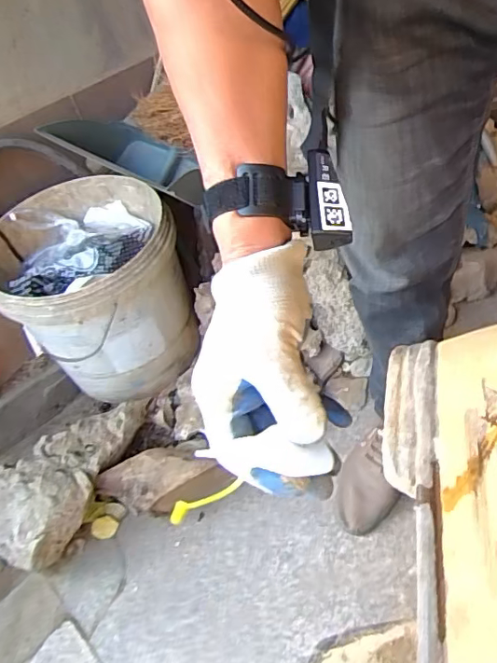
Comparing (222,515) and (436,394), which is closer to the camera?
(436,394)

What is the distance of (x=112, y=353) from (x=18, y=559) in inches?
12.27

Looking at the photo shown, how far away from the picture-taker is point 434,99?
427mm

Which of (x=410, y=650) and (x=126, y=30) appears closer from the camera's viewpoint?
(x=410, y=650)

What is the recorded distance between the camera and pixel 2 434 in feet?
3.917

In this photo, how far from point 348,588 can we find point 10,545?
497mm

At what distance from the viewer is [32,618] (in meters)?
0.900

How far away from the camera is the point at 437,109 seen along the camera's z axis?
437mm

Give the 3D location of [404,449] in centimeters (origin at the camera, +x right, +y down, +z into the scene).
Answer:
(8.5, 6.2, 28.8)

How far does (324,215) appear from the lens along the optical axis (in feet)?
1.140

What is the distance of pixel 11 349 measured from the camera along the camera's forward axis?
1.228 meters

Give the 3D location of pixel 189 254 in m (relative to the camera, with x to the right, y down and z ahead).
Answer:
(-0.125, -0.175, 1.151)

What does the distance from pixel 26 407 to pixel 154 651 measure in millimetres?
574

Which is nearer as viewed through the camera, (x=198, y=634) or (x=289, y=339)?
(x=289, y=339)

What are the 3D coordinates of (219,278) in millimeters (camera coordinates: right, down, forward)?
(-18, -37, 344)

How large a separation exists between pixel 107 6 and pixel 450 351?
0.983 metres

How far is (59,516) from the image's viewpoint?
85.5cm

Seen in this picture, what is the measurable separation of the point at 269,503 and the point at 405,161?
1.997 ft

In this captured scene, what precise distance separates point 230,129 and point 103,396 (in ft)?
2.778

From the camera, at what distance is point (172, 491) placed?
0.874 meters

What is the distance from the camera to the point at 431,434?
286 millimetres

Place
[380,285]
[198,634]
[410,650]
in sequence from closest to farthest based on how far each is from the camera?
[410,650] < [380,285] < [198,634]

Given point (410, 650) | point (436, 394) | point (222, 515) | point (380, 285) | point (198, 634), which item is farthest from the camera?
point (222, 515)
